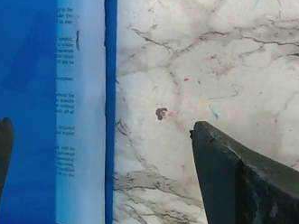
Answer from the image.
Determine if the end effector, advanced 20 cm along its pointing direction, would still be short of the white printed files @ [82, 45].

no

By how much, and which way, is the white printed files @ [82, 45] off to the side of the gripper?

left: 17 mm

